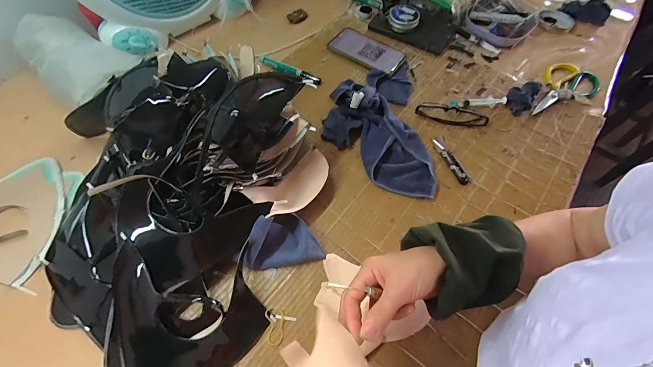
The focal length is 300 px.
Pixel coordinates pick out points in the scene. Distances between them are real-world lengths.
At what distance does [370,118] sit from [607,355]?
436 millimetres

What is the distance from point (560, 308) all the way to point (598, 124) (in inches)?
20.22

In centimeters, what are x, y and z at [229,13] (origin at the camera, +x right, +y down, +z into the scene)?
(-22.7, -39.9, 69.9)

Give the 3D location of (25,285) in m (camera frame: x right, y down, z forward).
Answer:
(-0.435, 0.148, 0.431)

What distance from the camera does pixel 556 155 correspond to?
53.7 cm

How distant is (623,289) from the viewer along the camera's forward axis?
0.20m

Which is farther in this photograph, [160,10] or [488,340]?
[160,10]

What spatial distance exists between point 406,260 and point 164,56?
462 millimetres

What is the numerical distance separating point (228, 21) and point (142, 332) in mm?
665

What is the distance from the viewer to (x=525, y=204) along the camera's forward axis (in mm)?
490

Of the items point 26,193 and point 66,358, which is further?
point 26,193

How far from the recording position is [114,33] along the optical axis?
0.58 meters

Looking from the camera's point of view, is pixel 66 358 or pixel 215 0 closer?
pixel 66 358

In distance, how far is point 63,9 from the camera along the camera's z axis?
59.3 centimetres

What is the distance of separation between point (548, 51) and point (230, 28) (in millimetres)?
735

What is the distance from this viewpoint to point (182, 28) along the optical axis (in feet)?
2.22

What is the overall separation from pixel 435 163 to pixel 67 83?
66.7cm

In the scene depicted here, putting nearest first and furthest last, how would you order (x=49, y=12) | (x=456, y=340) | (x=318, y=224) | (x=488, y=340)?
(x=488, y=340), (x=456, y=340), (x=318, y=224), (x=49, y=12)

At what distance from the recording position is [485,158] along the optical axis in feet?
1.75

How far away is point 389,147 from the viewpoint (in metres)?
0.53

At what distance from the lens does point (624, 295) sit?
0.658ft

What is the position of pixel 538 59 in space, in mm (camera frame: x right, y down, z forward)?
(464, -272, 653)

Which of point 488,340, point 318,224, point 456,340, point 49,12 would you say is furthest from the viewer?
point 49,12
